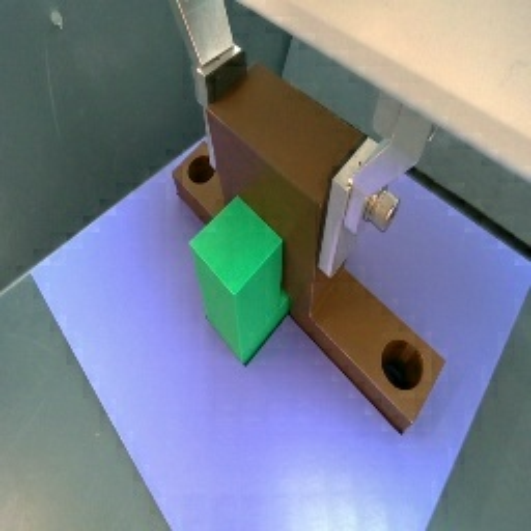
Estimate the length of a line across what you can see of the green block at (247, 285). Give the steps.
Real size ≈ 6.2 cm
Edges: (196, 234), (281, 319)
Size in pixels = √((281 - 196)² + (319 - 234)²) = 120 px
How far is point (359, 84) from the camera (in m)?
0.34
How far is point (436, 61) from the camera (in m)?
0.06
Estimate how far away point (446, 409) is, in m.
0.16
